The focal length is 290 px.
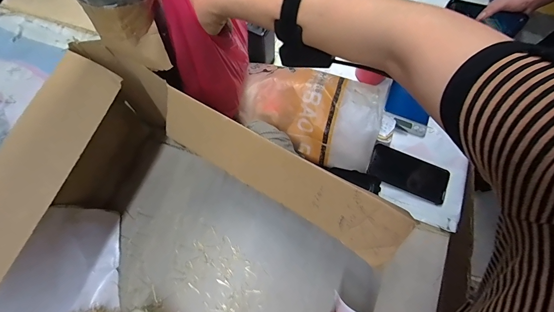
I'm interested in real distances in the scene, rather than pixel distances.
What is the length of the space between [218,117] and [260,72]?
23.0 centimetres

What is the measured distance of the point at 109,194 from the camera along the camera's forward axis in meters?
0.593

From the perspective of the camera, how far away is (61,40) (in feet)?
2.436

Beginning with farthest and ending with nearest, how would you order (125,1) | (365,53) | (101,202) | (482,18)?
(482,18) > (101,202) > (125,1) > (365,53)

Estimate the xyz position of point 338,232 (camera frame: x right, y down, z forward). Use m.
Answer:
(0.084, 0.104, 0.393)

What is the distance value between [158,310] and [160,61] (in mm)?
453

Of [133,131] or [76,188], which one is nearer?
[76,188]

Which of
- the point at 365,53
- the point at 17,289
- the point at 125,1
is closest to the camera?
the point at 365,53

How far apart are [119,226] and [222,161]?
324 mm

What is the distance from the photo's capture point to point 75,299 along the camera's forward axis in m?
0.539

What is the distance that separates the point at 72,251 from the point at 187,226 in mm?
208

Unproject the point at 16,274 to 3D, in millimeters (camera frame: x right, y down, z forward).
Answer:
(-435, 197, 484)

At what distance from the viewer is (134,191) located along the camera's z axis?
2.056ft

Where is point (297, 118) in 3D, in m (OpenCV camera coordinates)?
(0.041, -0.073, 0.564)

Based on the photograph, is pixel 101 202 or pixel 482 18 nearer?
pixel 101 202

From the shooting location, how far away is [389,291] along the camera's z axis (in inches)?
22.04

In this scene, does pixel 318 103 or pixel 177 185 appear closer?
pixel 318 103

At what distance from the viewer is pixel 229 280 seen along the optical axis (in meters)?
0.562

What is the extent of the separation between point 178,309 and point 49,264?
0.243m

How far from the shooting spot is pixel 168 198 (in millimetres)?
608

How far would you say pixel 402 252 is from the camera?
580 mm

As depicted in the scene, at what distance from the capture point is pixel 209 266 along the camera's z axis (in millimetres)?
569

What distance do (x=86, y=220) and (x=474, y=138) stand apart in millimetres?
639
